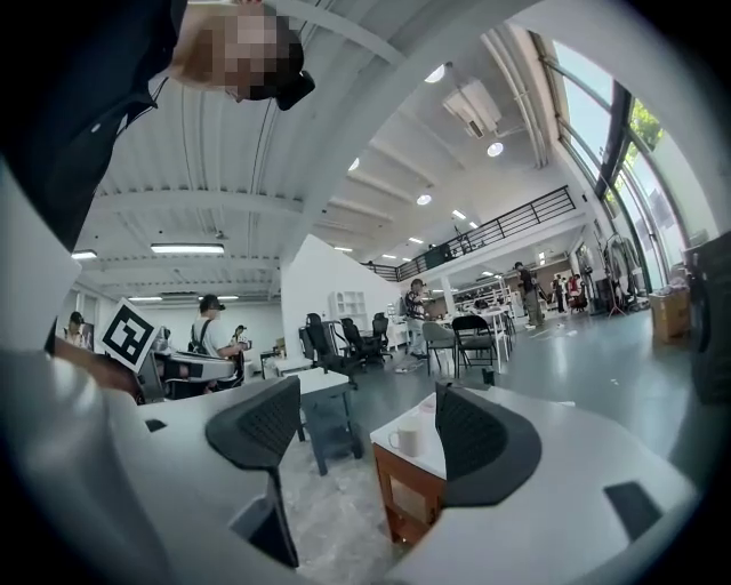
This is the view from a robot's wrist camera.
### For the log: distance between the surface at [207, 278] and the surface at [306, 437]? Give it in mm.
4391

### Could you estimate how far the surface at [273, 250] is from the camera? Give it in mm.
3016

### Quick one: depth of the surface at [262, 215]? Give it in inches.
80.0

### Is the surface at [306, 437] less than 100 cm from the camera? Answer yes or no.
no

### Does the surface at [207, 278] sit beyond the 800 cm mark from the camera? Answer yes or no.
no

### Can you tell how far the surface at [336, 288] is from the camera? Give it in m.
4.291

